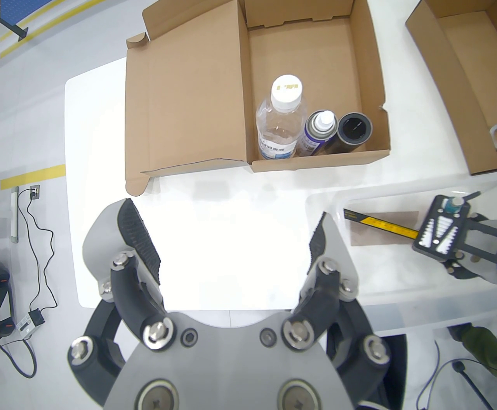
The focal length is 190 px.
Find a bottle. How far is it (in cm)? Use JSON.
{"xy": [281, 116], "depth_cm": 20.5}
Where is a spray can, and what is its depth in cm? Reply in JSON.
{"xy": [319, 132], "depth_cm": 25.1}
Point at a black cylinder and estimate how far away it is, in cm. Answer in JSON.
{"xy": [353, 129], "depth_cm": 28.4}
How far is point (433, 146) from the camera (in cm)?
30.9
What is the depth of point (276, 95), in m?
0.180
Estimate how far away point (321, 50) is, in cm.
34.2
